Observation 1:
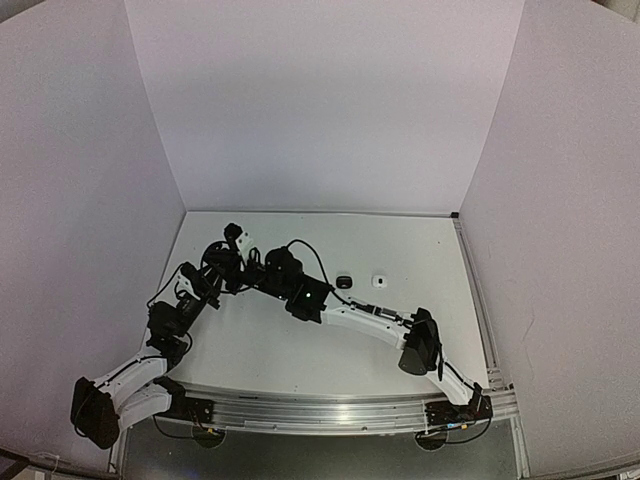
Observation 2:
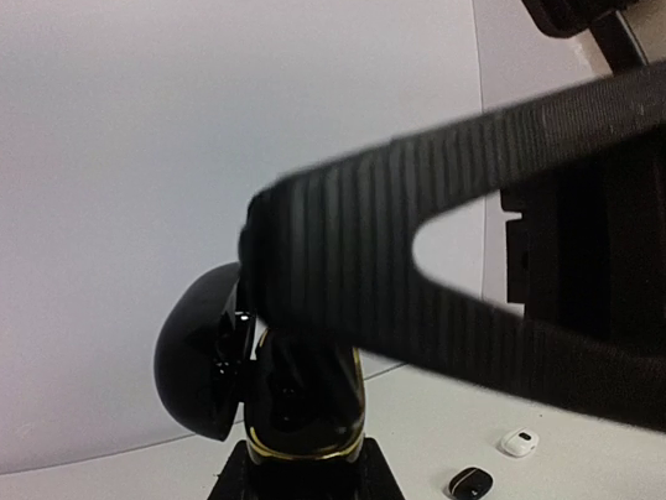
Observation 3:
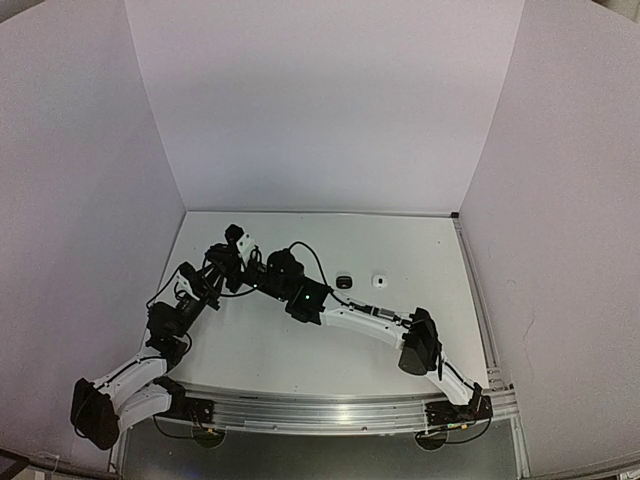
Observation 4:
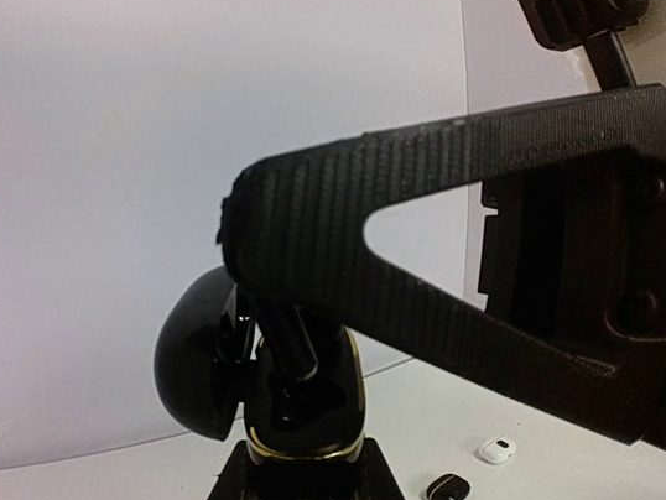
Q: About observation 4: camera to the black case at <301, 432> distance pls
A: 8.0 centimeters
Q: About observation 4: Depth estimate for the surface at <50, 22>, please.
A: 39.7 centimeters
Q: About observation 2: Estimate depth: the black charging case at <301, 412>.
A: 7.9 centimeters
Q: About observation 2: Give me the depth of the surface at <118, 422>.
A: 53.5 centimeters
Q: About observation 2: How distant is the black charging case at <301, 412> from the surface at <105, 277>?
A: 51.6 centimeters
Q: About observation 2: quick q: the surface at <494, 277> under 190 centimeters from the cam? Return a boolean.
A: true
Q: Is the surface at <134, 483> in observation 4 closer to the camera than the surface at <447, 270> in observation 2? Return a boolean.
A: true
